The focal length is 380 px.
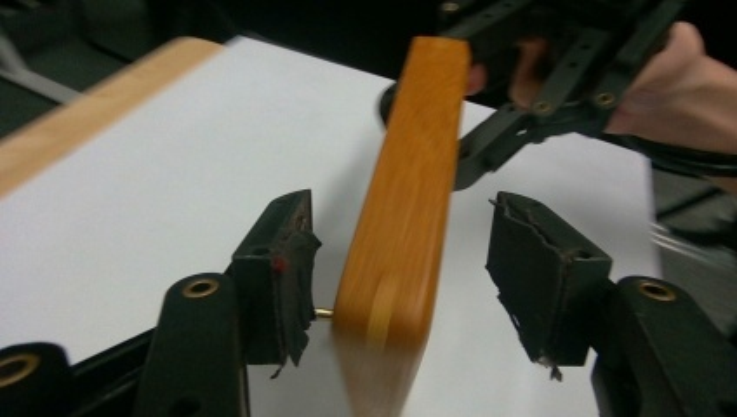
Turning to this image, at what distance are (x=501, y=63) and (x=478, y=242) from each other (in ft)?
0.499

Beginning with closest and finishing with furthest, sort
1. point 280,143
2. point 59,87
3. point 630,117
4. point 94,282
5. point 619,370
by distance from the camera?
point 619,370, point 630,117, point 94,282, point 280,143, point 59,87

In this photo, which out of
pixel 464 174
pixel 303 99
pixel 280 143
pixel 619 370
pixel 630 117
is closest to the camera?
pixel 619 370

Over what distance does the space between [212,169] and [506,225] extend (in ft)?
0.981

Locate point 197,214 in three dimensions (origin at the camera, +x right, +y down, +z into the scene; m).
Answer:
(-0.137, 0.005, 0.300)

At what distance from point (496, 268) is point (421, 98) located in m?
0.066

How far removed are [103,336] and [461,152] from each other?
0.241 meters

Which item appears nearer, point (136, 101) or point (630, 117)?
point (630, 117)

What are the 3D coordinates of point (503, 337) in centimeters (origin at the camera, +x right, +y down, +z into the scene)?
(9.2, 8.8, 25.7)

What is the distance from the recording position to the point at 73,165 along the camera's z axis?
323mm

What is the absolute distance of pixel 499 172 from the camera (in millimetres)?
365

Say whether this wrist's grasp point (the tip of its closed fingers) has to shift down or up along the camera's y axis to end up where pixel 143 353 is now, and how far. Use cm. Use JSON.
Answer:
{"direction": "down", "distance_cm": 1.8}

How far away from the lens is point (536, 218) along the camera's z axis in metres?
0.087

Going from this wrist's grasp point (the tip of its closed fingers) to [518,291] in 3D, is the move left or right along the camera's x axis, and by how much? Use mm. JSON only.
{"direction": "right", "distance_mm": 26}

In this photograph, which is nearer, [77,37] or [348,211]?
[348,211]

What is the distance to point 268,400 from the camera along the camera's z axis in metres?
0.219

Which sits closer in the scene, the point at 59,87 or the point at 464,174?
the point at 464,174

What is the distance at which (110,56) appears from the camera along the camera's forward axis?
1537 millimetres

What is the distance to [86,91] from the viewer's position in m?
1.375

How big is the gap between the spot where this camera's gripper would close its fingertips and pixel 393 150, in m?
0.026

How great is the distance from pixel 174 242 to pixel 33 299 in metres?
0.089

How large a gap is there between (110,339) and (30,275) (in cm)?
8.2

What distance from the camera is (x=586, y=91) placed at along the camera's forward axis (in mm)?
155

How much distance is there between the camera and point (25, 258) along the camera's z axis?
0.863ft

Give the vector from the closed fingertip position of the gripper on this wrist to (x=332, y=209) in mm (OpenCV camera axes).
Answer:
(-40, -7, 204)

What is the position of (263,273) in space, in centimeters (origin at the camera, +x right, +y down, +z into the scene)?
(-2.0, 1.2, 7.3)

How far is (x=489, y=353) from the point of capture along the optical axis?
249 millimetres
